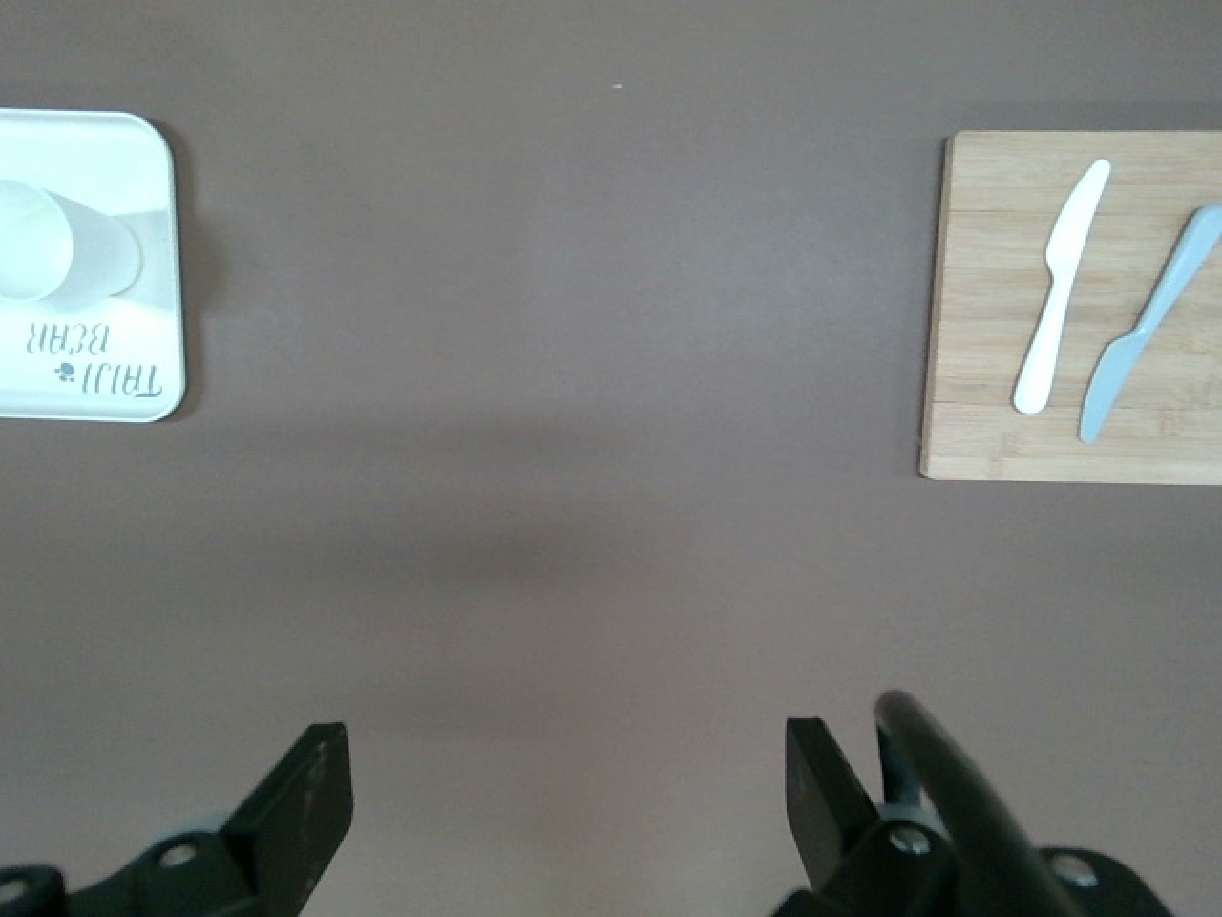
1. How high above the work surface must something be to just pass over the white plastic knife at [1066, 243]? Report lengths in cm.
1.6 cm
